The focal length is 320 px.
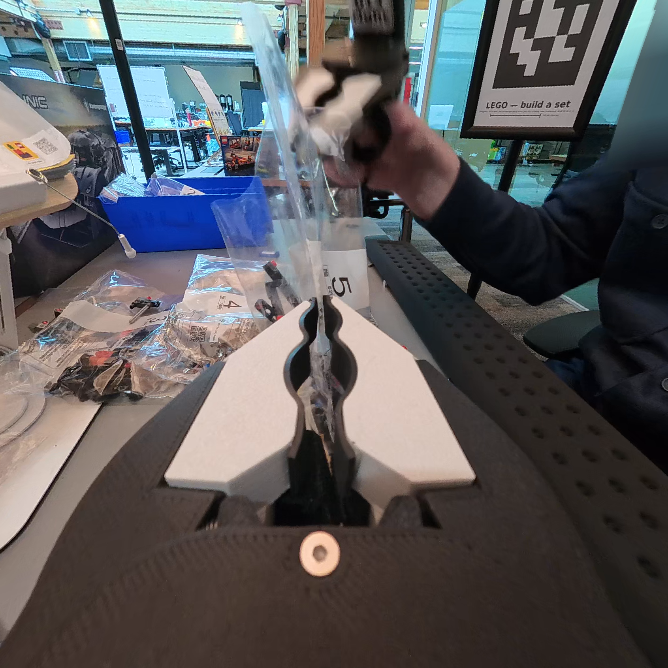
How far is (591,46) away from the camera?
1.940 ft

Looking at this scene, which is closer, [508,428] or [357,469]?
[357,469]

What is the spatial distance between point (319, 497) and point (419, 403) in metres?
0.164

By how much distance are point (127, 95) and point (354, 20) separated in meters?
1.511

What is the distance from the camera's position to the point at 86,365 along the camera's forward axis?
29.6 centimetres

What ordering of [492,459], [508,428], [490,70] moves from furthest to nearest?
[490,70], [508,428], [492,459]

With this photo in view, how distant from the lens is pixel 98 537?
0.175ft

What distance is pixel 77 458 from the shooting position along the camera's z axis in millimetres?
234

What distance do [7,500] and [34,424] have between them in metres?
0.069

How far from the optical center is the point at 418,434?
73 millimetres

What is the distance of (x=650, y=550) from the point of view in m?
0.183

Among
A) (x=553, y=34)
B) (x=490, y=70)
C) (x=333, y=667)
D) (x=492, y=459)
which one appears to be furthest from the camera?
(x=490, y=70)

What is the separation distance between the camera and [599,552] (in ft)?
0.600

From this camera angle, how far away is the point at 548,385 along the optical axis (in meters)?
0.293

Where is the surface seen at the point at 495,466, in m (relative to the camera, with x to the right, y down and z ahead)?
(0.033, 0.028, 0.067)

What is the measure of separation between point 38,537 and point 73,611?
22.0cm

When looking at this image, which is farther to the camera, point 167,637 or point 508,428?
point 508,428

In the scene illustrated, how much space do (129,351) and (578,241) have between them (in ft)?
1.758

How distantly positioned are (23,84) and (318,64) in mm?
456

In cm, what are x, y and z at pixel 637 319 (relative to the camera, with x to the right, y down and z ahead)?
(31.5, -1.4, 34.3)

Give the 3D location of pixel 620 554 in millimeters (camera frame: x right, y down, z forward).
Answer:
(157, 121, 181)

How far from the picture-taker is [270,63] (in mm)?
125
